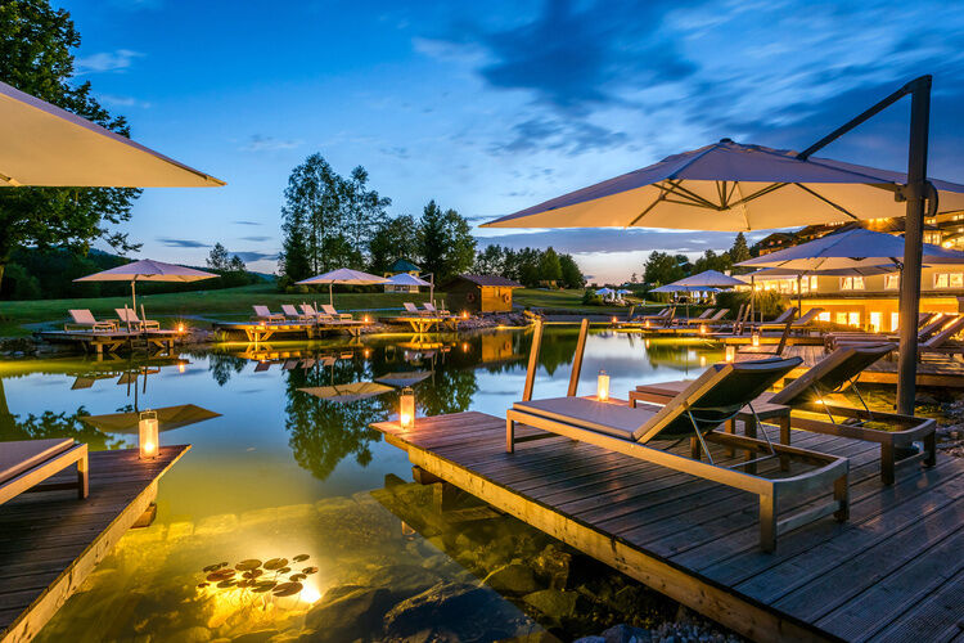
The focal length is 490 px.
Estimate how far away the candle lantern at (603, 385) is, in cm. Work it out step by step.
Edge pixels: (603, 370), (603, 401)
Real span ≈ 33.1 cm
Span in pixels = 401 - 370 = 31 px
Depth = focal length × real span / span in pixels = 490 × 33.1 / 31 = 523.2 cm
